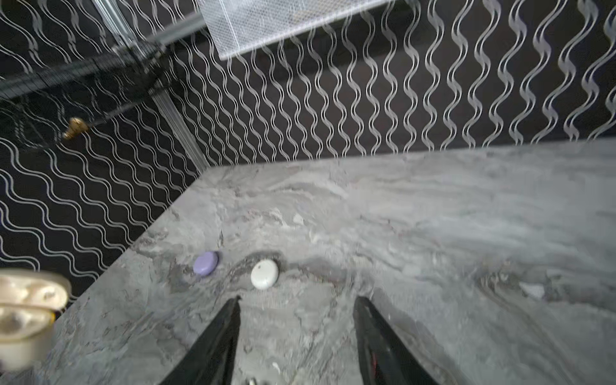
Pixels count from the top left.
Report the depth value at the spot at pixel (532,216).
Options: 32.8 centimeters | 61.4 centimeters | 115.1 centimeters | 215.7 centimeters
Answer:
32.8 centimeters
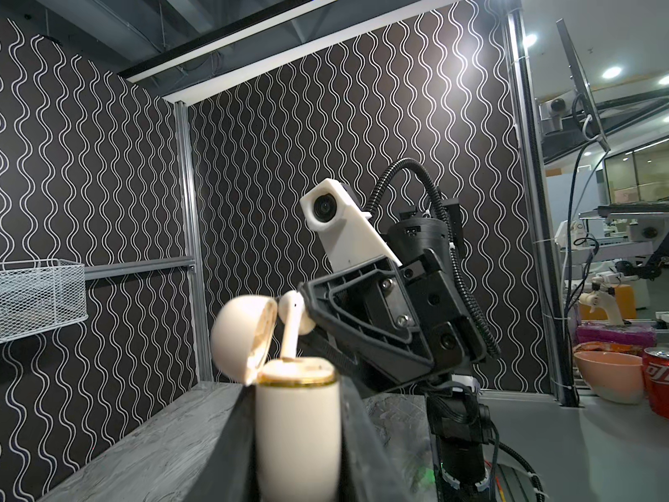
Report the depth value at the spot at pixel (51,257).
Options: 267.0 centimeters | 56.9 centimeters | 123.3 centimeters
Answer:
56.9 centimeters
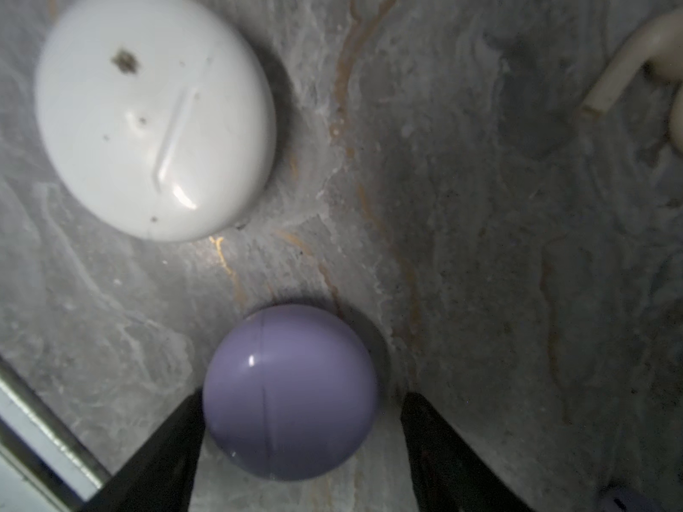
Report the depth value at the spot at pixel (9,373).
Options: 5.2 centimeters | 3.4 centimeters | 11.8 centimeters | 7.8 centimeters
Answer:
7.8 centimeters
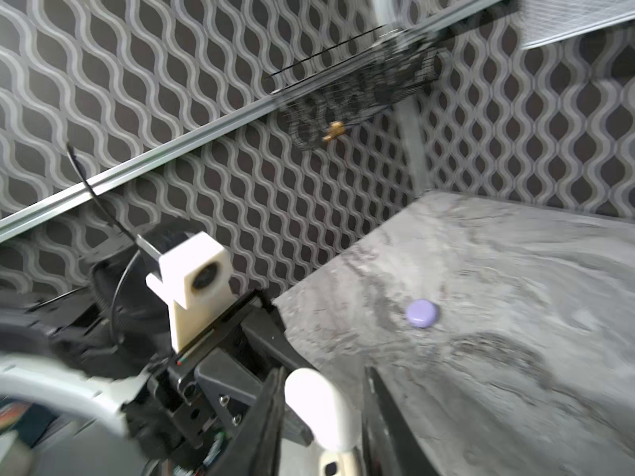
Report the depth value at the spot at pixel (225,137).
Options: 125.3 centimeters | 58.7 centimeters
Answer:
58.7 centimeters
